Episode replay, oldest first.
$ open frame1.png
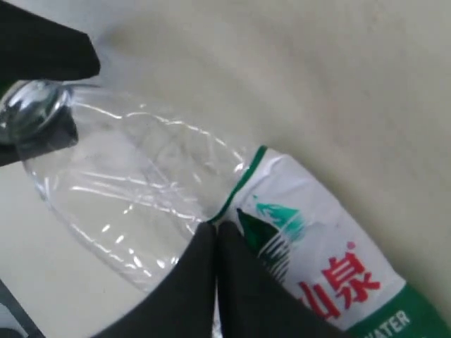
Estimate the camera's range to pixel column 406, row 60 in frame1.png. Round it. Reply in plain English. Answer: I'd estimate 0.08 m.
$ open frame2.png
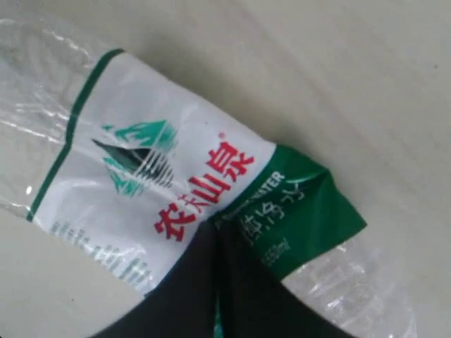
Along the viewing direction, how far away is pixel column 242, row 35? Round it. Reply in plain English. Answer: Estimated at 0.10 m.
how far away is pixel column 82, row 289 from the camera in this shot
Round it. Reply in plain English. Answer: Around 0.18 m.
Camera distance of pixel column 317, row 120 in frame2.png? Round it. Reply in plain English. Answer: Close to 0.10 m.
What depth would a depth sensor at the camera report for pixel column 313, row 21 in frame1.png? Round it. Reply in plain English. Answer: That's 0.08 m.
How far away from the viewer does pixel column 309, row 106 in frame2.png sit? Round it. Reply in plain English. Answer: 0.10 m, roughly.
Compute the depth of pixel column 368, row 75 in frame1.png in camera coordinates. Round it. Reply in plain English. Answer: About 0.08 m.
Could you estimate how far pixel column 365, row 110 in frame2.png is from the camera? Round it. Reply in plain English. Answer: It's about 0.10 m away.
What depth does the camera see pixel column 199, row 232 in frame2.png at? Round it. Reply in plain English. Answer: 0.11 m or so.
